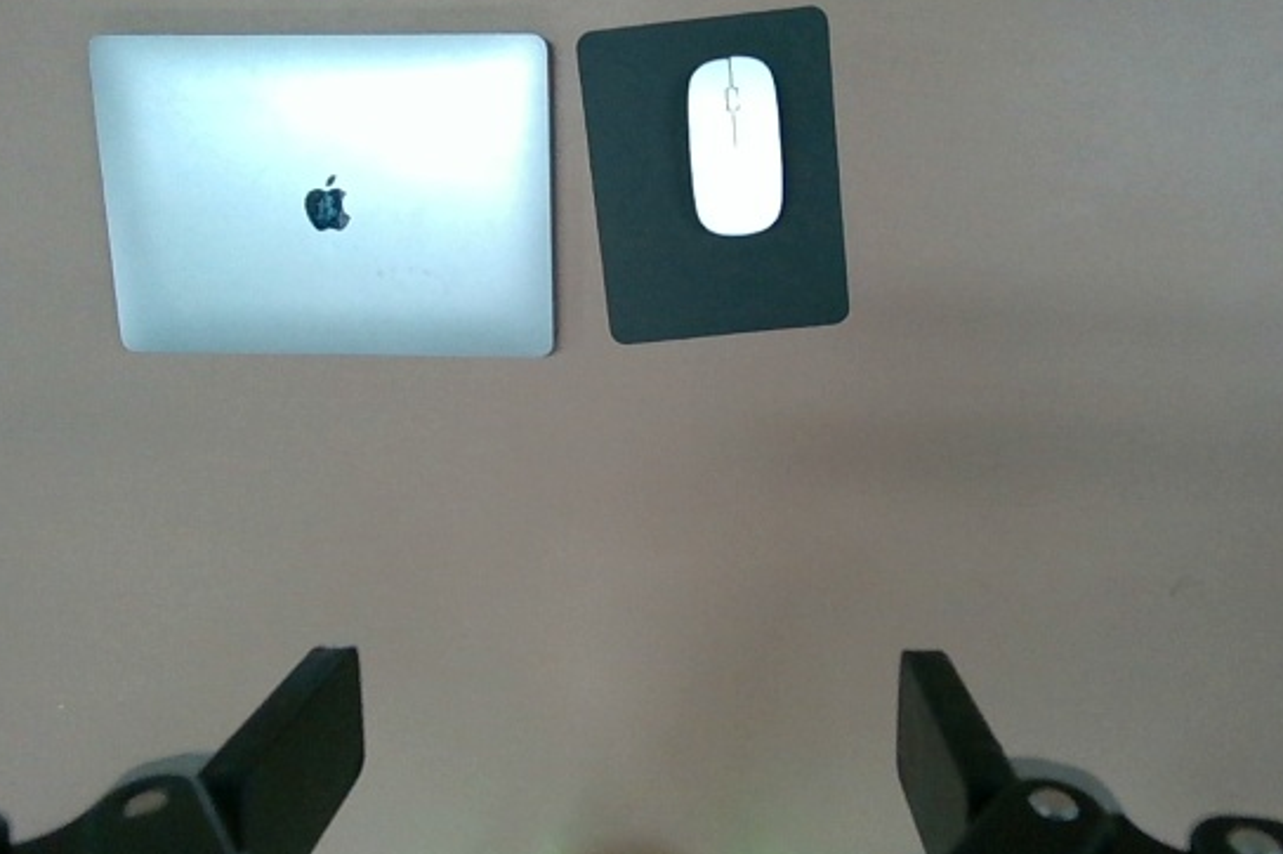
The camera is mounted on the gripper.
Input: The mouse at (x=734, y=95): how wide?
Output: ~5.9 centimetres
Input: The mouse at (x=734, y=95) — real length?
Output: ~11.3 centimetres
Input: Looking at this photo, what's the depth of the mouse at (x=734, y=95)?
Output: ~58.5 centimetres
